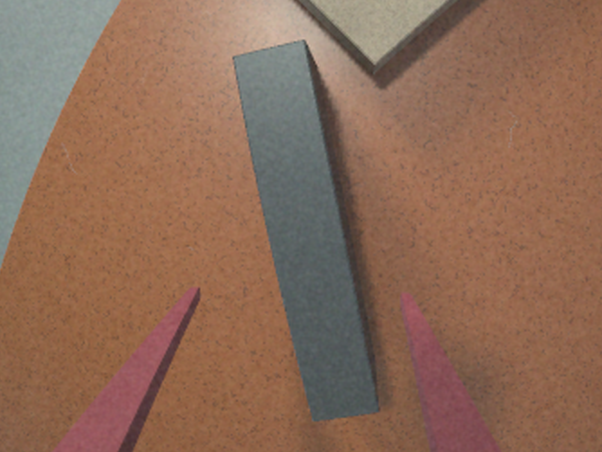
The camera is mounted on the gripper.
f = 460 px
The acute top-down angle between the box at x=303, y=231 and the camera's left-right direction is 78°.
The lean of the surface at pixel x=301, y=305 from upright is 90°.
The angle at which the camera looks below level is 79°.
